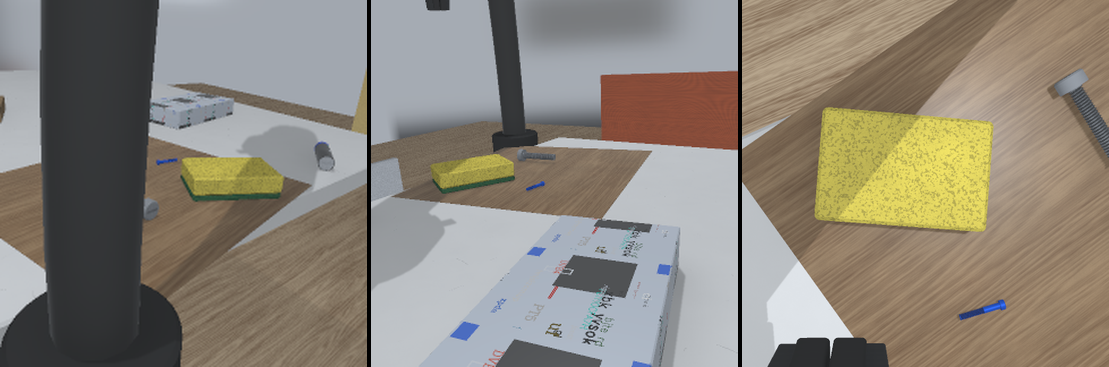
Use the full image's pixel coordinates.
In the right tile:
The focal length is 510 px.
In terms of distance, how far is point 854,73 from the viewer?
0.308 metres

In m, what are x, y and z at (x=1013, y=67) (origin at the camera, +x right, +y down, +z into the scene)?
(0.055, -0.072, 0.321)

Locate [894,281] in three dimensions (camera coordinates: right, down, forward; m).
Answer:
(-0.019, 0.060, 0.310)

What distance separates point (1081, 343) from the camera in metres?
0.325

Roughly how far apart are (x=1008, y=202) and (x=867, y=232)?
8.9 centimetres

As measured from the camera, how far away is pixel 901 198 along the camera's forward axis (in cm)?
28.5

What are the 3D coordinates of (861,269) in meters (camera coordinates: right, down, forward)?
(-0.039, 0.052, 0.308)

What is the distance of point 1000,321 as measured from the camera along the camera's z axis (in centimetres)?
31.8

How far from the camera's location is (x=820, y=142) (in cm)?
28.1

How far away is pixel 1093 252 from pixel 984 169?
9.5 centimetres

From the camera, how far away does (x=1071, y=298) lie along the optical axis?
1.065 feet

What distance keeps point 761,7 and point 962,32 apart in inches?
34.17

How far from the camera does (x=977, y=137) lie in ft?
0.956

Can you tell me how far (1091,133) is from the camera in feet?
1.074

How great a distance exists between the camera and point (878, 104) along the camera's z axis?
0.310m
